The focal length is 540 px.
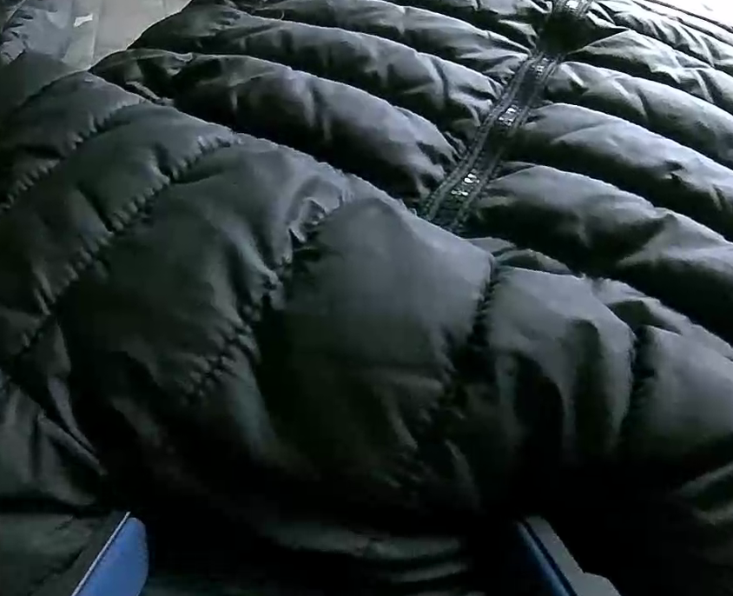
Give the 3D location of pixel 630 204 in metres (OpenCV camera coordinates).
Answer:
(0.086, -0.032, 0.157)

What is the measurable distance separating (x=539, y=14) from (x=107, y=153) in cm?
22.1

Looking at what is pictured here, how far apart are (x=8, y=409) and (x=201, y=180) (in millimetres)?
73

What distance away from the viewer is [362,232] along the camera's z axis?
120 millimetres

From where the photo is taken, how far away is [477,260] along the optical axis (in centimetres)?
12.3

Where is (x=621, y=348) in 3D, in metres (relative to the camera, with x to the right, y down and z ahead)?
(0.056, 0.010, 0.106)

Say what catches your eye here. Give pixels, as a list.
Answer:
- large black puffer jacket (408, 189)

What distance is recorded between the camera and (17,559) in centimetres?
8.2

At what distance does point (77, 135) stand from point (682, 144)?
21.4 cm

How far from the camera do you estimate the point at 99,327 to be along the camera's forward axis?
0.347 feet

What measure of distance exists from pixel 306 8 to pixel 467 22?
0.078 metres

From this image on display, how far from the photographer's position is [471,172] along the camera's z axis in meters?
0.178

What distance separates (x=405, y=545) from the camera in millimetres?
96

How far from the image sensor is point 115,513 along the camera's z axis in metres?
0.094

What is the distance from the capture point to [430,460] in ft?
0.322

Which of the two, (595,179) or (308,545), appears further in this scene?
(595,179)

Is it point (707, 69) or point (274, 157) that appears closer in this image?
point (274, 157)

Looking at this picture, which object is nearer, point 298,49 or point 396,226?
point 396,226
